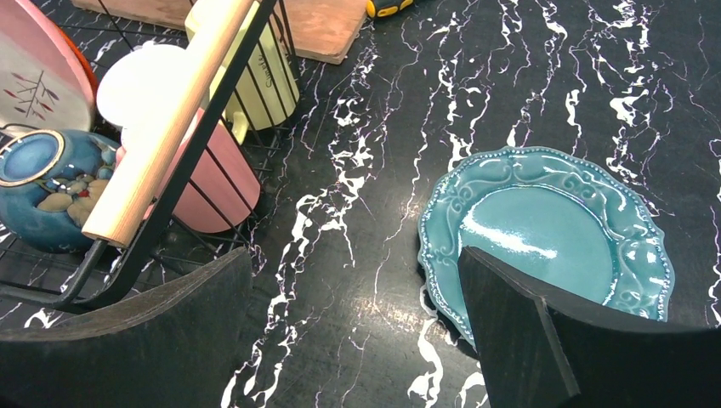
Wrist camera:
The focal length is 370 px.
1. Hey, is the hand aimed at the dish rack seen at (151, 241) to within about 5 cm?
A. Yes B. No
B.
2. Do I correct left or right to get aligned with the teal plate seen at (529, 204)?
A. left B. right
B.
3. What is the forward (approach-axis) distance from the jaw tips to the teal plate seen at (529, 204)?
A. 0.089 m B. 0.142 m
B.
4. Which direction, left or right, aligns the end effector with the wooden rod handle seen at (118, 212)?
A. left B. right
A.
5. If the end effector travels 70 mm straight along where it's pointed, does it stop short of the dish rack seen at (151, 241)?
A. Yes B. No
B.
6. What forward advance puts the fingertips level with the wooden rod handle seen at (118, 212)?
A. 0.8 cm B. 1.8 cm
B.
